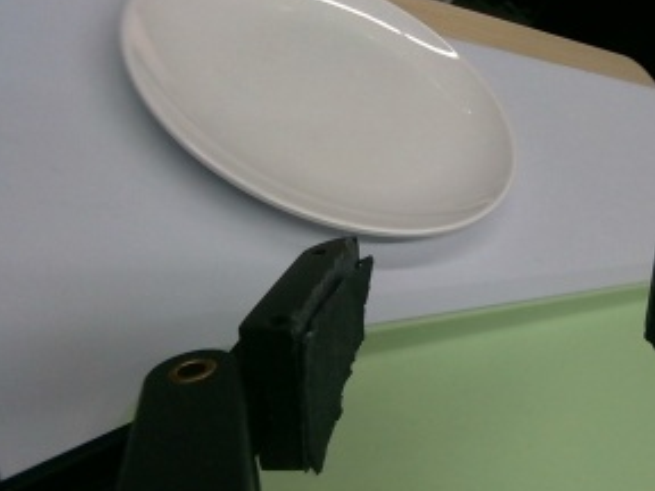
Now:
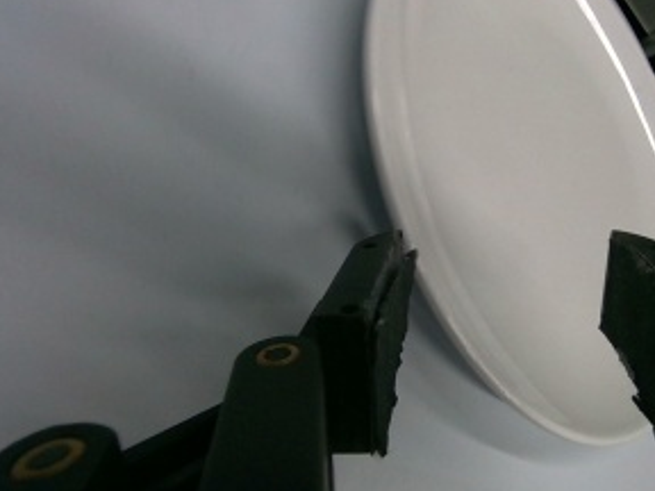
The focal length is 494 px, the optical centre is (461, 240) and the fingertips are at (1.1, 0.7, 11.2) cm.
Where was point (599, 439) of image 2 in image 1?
[491, 205]
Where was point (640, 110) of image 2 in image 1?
[385, 24]
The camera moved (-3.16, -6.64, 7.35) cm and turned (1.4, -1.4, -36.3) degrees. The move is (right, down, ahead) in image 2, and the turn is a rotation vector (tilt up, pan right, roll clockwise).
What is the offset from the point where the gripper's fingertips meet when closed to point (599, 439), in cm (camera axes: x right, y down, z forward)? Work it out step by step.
In image 1: (491, 205)
Lens distortion: small
Corrected for the turn = (491, 205) rotated by (-1.4, 1.4, 36.3) degrees = (514, 245)
Shift in y = 245 − 439 = -194 px
Pixels from centre = 245 − 240 = 5 px
Depth = (focal length × move down − pixels from centre × move ahead) / shift = (494 × (-6.64) − 5 × 7.35) / (-194) = (-3280.16 − 36.75) / (-194) = -3316.91 / (-194) = 17.1 cm
Right of the camera = (x − centre x) × depth / focal length = (599 − 461) × 17.1 / 494 = 4.8 cm
Down from the camera = (y − centre y) × depth / focal length = (439 − 240) × 17.1 / 494 = 6.9 cm
From the fingertips = (right, down, depth) − fingertips = (4.8, 6.9, 17.1) − (1.1, 0.7, 11.2) = (3.7, 6.2, 5.9) cm
Would closing now pinch that exact spot? no
